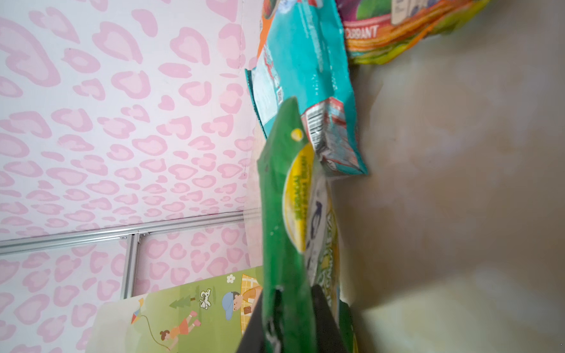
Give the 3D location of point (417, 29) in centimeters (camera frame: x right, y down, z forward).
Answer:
(5.8, -5.9, 9.0)

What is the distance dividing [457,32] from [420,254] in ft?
0.316

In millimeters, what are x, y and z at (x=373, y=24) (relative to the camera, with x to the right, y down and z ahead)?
(46, -72, 107)

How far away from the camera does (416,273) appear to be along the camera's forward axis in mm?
112

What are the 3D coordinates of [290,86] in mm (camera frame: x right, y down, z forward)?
(6, -61, 154)

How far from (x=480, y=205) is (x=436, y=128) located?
36 mm

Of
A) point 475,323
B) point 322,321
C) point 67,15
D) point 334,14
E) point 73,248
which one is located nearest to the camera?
point 322,321

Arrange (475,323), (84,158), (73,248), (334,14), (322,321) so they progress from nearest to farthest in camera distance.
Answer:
(322,321) < (475,323) < (334,14) < (84,158) < (73,248)

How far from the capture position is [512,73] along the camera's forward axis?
7.0 cm

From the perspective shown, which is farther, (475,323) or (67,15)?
(67,15)

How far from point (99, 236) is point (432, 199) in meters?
0.995

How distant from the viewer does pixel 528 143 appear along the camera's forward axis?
0.222ft

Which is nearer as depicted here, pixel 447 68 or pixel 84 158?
pixel 447 68

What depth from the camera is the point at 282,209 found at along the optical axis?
0.068 metres

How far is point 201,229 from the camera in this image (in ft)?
2.890

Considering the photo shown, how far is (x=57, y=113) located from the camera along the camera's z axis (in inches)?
16.91

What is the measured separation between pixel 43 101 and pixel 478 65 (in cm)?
61.4

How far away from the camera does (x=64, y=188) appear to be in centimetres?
59.6

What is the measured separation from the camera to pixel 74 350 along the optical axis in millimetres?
640

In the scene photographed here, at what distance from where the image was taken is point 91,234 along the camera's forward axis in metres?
0.767

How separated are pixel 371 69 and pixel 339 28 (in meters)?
0.031

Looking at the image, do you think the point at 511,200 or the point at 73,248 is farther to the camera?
the point at 73,248

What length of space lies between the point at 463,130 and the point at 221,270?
86.7cm
